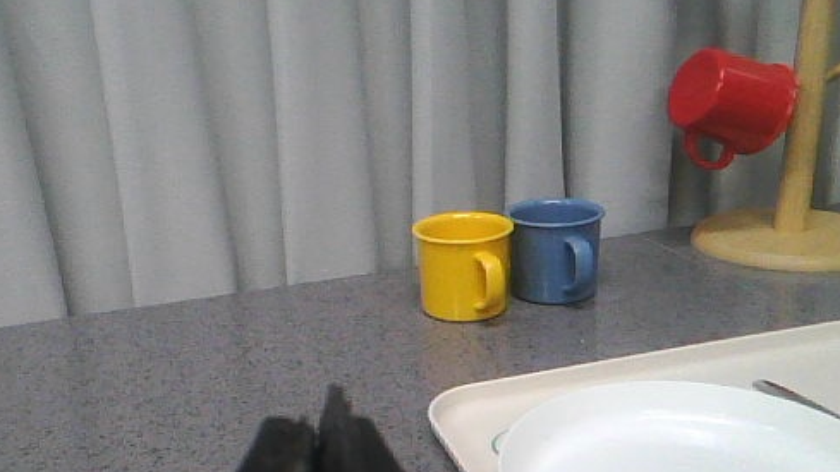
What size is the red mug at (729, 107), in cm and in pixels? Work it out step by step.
Actual span ≈ 9.7 cm
Edge pixels: (714, 168), (742, 57)
Span in pixels = √((742 - 714)² + (168 - 57)²) = 114 px
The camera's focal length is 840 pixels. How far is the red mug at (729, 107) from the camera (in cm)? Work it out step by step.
Depth = focal length × actual span / span in pixels = 840 × 9.7 / 114 = 71.5 cm
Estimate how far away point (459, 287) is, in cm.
64.6
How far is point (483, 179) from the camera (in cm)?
78.9
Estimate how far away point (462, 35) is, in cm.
73.1
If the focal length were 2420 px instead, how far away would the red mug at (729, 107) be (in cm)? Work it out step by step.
Depth = focal length × actual span / span in pixels = 2420 × 9.7 / 114 = 205.9 cm
